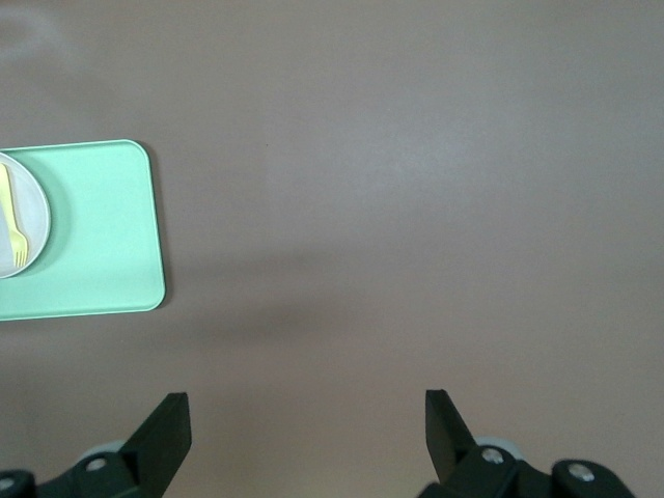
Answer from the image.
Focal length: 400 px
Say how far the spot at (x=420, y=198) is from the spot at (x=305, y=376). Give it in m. 0.336 metres
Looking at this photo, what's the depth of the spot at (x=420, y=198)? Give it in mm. 612 millimetres
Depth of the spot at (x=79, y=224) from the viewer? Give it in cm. 62.2 centimetres
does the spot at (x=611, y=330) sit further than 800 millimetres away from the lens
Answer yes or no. no
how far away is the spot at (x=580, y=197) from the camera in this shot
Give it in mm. 607 millimetres
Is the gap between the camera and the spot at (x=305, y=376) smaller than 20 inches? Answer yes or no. no
